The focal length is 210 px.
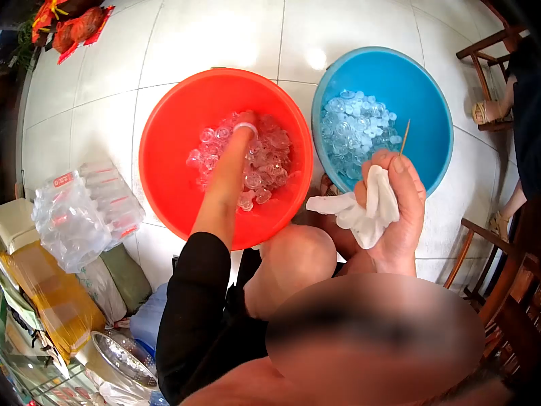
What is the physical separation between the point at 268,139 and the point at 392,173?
1.477 feet

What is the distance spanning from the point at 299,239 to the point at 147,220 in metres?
0.73

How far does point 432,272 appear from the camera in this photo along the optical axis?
2.295 ft

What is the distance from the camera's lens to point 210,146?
595 mm

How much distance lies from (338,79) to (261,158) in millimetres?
327

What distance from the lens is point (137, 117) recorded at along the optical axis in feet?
2.22

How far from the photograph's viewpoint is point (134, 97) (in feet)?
2.11

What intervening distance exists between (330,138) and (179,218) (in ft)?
1.59

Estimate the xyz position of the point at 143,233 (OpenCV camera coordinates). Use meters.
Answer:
(-0.568, 0.140, 0.800)

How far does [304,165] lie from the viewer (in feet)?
1.17

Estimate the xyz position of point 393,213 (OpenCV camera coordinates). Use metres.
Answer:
(0.097, 0.008, 0.143)

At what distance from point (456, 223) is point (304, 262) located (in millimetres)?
871

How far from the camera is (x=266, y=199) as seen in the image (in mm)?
593

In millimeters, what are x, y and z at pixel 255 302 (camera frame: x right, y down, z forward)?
(-25, 185, 356)

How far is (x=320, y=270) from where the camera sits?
0.29 m

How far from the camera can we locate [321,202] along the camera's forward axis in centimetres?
22.8

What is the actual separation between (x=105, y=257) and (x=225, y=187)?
0.76 metres

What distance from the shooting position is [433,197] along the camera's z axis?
2.132 ft
